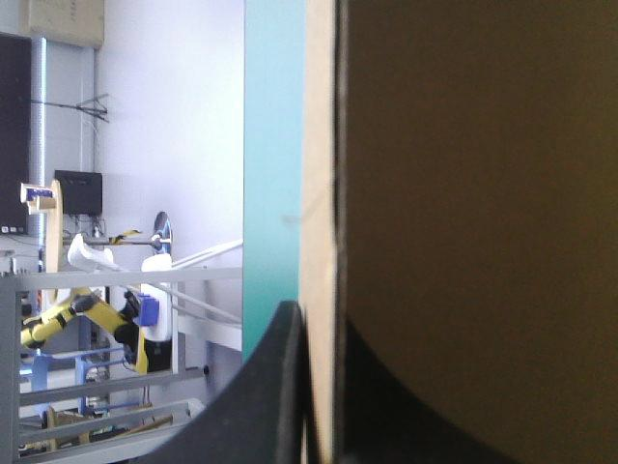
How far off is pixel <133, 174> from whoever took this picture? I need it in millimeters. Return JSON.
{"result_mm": 4351}
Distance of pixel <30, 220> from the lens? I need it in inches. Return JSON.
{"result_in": 198.1}
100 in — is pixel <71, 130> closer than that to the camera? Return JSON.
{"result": false}
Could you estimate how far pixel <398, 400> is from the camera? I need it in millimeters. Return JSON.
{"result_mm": 73}
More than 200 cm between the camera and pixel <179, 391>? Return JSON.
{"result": true}
